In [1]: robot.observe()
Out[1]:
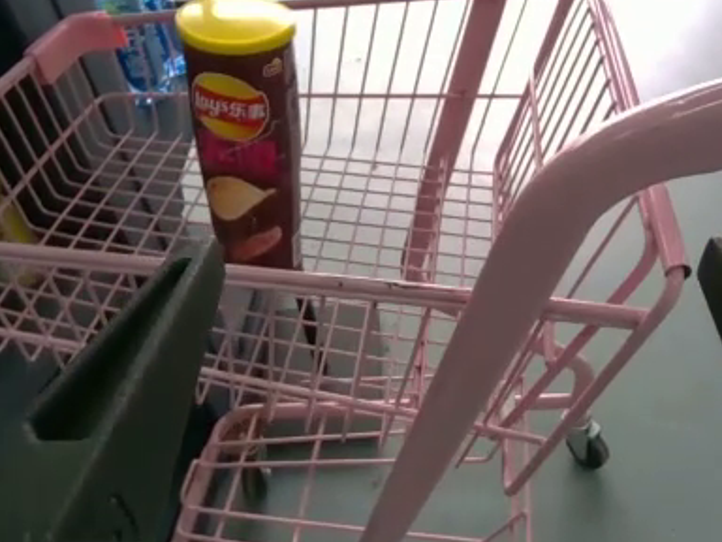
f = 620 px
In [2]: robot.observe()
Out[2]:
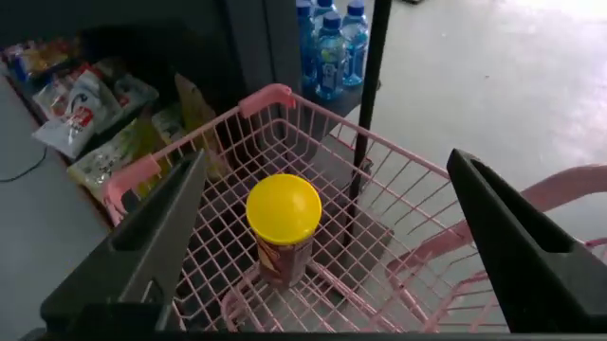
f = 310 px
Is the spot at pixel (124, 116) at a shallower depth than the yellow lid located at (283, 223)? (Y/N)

N.

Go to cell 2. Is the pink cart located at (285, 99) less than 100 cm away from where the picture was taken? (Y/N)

Y.

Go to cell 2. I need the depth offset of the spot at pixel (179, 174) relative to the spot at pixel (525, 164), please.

-120 cm.

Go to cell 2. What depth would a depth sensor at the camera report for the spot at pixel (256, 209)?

30 cm.

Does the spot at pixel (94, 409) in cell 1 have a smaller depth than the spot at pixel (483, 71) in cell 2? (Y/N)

Y.

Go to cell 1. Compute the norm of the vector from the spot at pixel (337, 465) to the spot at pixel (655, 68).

153 cm.

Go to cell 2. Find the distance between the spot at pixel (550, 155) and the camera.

133 cm.

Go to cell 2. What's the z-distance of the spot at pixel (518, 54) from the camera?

178 cm.

